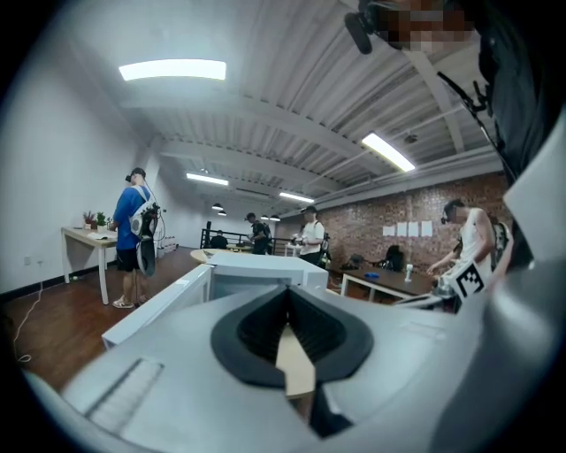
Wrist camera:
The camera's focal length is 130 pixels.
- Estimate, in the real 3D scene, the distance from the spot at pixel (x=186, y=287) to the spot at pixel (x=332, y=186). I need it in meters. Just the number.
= 4.186
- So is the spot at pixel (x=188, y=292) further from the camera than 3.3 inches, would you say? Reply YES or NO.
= YES.
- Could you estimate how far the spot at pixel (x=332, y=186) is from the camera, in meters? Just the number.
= 3.842
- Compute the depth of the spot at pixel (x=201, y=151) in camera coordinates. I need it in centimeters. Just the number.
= 261.5
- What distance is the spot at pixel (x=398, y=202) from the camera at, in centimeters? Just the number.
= 246.6
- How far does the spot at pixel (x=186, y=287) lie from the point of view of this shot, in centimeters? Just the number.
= 20.1
